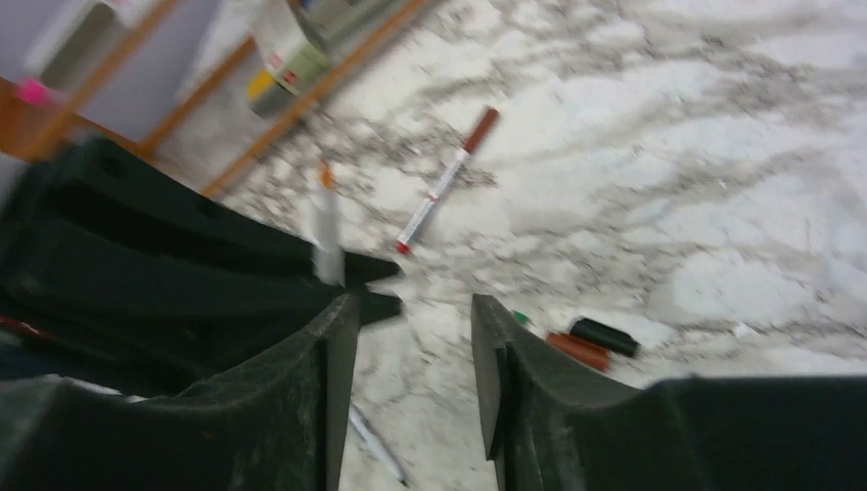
To push the brown cap seen at (585,348) aside, should the gripper travel along the right or left part of the frame? -> right
Of left or right, which half of the picture lacks the brown cap seen at (585,348)? -> left
